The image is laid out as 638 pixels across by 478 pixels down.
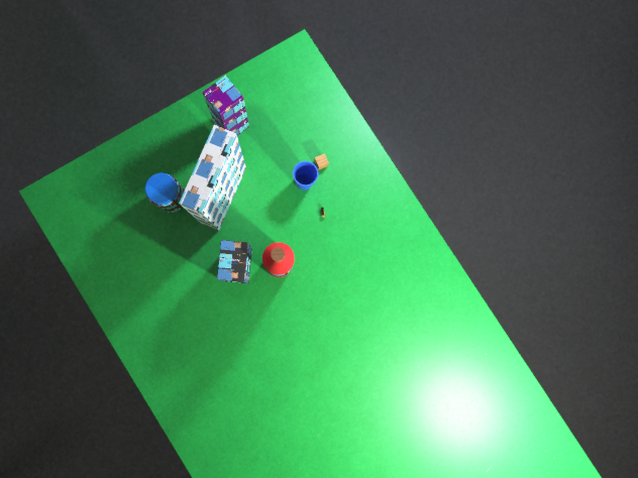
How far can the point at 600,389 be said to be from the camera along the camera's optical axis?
2178mm

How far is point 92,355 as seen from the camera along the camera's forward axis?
80.24 inches

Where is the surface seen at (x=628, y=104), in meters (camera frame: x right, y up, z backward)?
(1.471, 0.641, -2.347)

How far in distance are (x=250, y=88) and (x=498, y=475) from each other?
126.2cm

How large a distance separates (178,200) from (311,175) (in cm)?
36.1

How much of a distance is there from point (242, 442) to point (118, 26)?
1.882 m

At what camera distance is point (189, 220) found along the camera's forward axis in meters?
1.342

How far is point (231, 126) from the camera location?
128.7 cm

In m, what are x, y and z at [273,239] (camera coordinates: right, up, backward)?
(-0.126, -0.001, -1.353)

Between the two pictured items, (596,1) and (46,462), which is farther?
(596,1)

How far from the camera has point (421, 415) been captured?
1327 mm

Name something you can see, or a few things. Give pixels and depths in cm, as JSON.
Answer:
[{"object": "box", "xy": [214, 178], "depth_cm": 106.4}, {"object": "jar", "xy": [165, 193], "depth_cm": 121.6}, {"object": "bottle", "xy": [278, 257], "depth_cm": 104.7}]

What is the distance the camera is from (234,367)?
4.284 ft

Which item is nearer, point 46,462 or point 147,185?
point 147,185

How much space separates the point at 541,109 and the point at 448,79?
1.511 ft

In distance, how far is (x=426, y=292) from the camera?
136.7cm

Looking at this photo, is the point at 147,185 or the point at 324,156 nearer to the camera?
the point at 147,185

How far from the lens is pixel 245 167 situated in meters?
1.362
